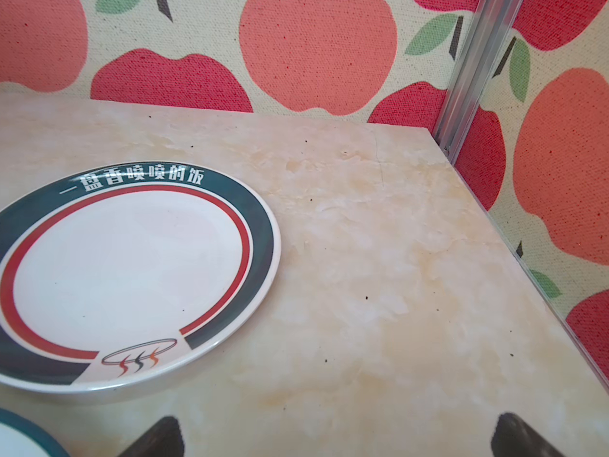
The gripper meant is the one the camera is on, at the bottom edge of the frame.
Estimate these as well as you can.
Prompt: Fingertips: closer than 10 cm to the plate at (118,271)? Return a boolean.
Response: False

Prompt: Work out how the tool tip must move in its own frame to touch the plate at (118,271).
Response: Left: 14.3 cm / down: 2.2 cm / forward: 12.4 cm

